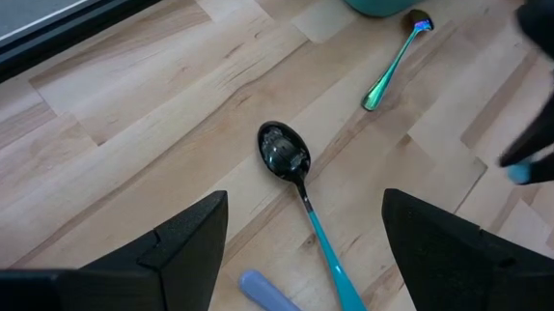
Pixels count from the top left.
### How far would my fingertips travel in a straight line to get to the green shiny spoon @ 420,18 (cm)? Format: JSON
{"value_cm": 35.6}

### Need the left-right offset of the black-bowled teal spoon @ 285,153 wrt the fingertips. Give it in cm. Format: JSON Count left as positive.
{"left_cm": 0.4}

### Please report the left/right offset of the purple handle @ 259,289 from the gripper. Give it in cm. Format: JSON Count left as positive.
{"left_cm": 2.5}

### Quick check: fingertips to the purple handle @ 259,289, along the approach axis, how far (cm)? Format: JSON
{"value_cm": 9.4}

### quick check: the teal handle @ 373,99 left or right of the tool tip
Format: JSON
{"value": "right"}

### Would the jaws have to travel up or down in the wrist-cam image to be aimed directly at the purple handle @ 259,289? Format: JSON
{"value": "down"}

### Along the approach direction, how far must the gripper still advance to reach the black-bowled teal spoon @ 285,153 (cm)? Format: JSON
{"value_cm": 16.2}

